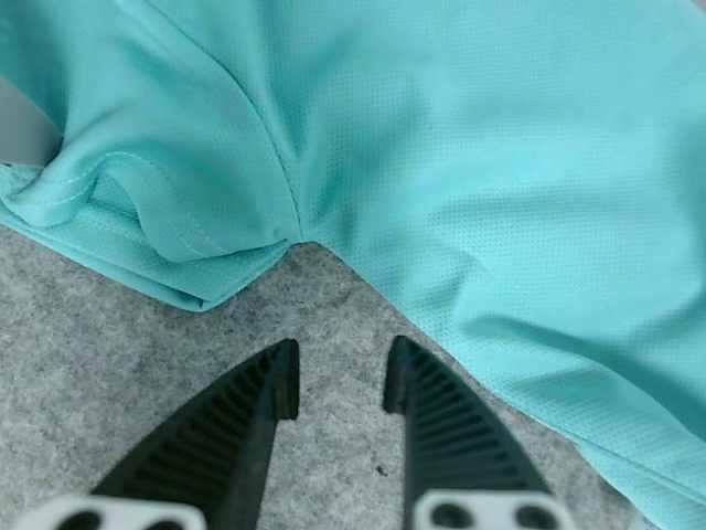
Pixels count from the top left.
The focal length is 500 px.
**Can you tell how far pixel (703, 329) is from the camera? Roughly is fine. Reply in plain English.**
Seen from the camera, pixel (703, 329) lies at a depth of 17 cm.

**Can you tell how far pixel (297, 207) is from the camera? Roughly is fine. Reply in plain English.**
Seen from the camera, pixel (297, 207) lies at a depth of 17 cm.

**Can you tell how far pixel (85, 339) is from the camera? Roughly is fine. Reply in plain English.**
Seen from the camera, pixel (85, 339) lies at a depth of 18 cm.

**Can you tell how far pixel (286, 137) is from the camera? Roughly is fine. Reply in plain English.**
Seen from the camera, pixel (286, 137) lies at a depth of 17 cm.

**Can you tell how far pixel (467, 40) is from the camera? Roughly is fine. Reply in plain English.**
Seen from the camera, pixel (467, 40) lies at a depth of 17 cm.

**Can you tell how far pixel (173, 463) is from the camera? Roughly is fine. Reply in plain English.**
Seen from the camera, pixel (173, 463) lies at a depth of 9 cm.

